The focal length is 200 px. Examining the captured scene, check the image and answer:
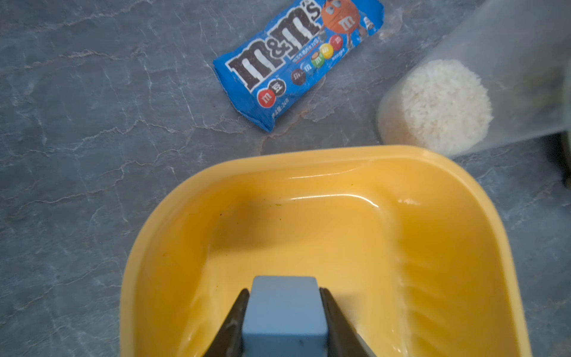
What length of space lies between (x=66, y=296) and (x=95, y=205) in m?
0.056

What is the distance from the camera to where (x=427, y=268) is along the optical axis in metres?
0.126

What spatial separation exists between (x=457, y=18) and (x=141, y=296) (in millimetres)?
293

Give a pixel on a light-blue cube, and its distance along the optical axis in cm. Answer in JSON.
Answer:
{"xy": [284, 312], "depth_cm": 7.4}

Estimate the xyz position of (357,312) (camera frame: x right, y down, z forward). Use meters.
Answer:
(0.052, 0.087, 0.141)

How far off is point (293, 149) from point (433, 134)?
3.52 inches

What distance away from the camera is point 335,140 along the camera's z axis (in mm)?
154

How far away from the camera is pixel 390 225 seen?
0.146 meters

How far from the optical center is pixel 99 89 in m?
0.142

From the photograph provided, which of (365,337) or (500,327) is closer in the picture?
(500,327)

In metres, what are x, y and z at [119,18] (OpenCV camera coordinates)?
(-0.123, -0.113, 0.148)

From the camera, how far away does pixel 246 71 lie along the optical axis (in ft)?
0.463

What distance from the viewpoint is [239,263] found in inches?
5.34

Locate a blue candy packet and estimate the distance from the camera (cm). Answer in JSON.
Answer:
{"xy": [296, 62], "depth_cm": 14.6}

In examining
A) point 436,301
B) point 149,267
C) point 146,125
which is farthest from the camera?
point 146,125

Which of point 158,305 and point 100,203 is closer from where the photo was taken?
point 158,305

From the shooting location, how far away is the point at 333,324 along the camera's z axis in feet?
0.226

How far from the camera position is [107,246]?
134 millimetres
